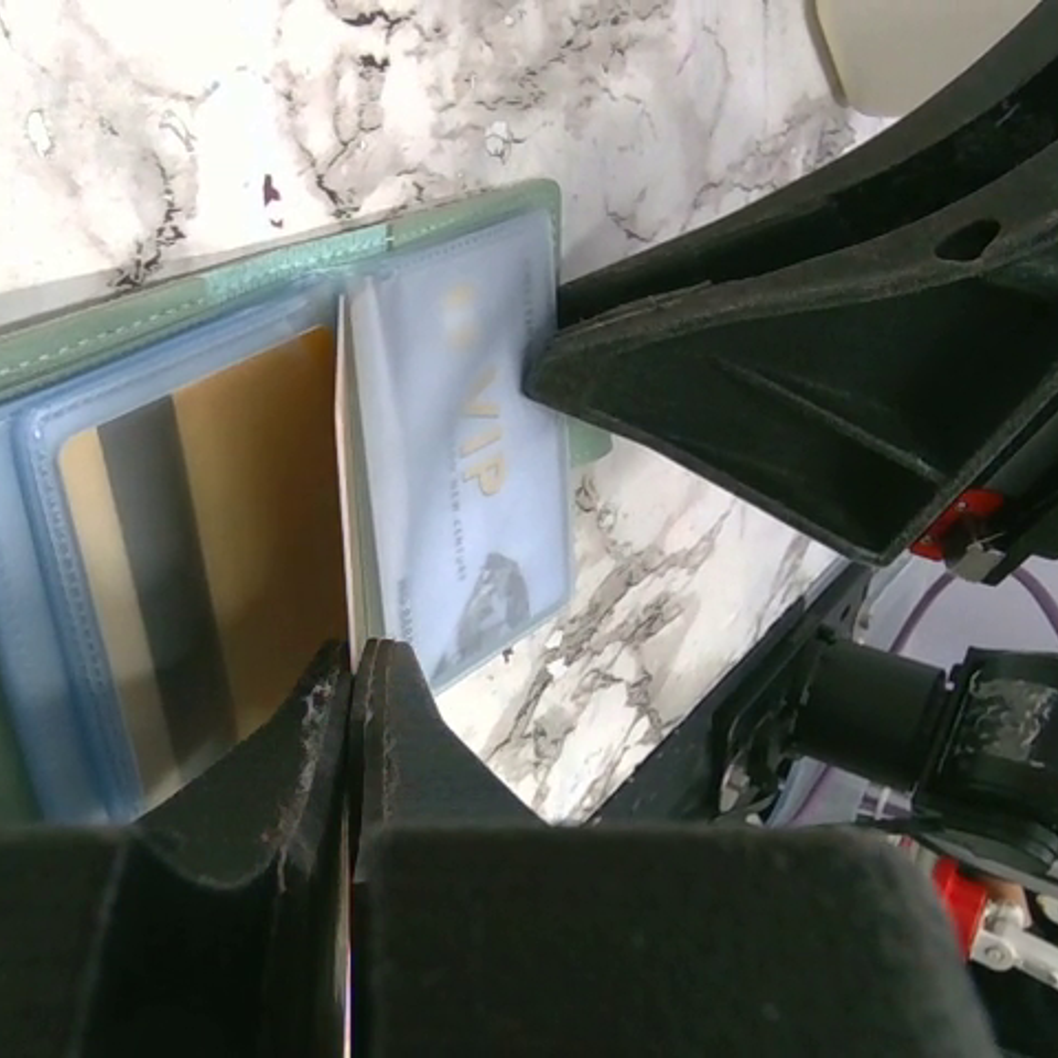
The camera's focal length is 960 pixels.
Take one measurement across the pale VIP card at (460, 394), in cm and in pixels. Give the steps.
True span ≈ 8.7 cm
Edge pixels: (446, 245), (486, 657)
Apparent span = √((486 - 446)² + (657 - 245)²) = 414 px
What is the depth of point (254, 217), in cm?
14.7
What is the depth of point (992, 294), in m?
0.156
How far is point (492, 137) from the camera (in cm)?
18.7
